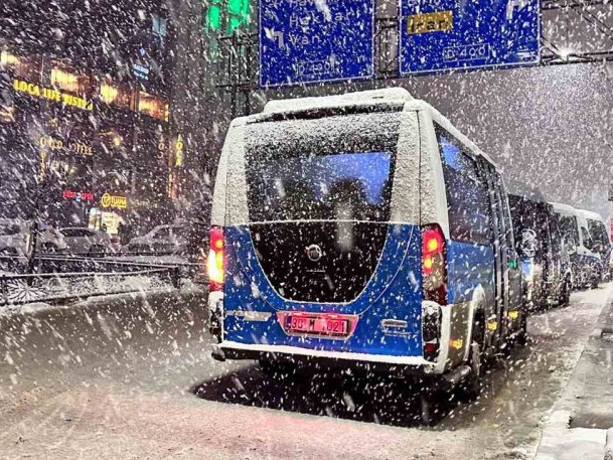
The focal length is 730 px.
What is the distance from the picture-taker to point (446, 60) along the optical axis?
56.5 feet

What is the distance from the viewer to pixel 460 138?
8.00 meters

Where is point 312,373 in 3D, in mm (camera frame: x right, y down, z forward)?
(54, 1610, 8413)

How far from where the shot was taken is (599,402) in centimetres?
676

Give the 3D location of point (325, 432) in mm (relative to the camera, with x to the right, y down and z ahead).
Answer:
(141, 1615, 6044)

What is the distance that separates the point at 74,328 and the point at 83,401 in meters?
5.53

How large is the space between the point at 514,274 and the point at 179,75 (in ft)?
174

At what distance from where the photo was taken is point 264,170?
23.0 ft

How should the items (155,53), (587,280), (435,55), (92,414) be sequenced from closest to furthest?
(92,414)
(435,55)
(587,280)
(155,53)

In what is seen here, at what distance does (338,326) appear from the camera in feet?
21.4

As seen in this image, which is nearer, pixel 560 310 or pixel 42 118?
pixel 560 310

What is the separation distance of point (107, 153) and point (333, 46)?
3720 cm

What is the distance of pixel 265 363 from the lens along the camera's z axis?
23.1 feet

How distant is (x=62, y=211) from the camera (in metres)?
48.0

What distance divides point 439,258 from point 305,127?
5.79 ft

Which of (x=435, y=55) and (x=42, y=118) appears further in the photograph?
(x=42, y=118)

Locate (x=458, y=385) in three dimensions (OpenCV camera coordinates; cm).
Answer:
(163, 167, 827)

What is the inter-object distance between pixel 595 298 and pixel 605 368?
60.0ft

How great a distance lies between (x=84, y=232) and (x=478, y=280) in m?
27.4

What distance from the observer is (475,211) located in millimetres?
8054

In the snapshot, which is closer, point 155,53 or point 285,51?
point 285,51

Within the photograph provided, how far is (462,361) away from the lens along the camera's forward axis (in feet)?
22.8

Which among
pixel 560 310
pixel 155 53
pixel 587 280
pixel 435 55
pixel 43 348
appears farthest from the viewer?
pixel 155 53
